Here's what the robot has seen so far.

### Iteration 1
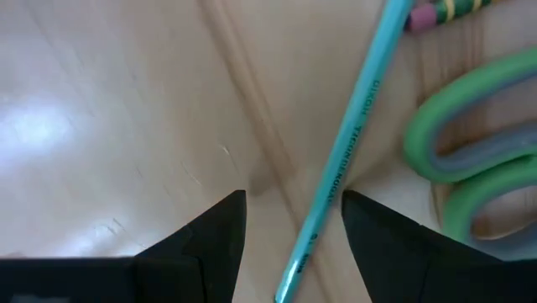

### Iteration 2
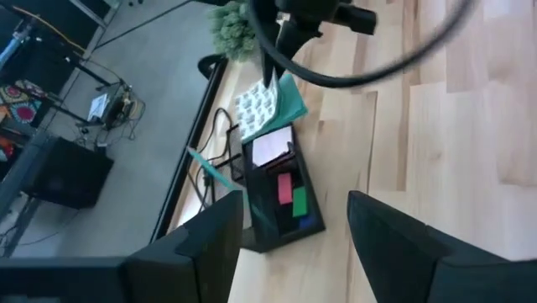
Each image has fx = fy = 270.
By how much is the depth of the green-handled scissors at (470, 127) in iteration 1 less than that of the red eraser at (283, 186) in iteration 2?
30.7 cm
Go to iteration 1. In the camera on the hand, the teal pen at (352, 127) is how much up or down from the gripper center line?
up by 3.2 cm
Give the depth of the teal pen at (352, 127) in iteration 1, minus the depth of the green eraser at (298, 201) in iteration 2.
-28.1 cm
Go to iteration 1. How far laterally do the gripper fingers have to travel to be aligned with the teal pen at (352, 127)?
right by 1.9 cm
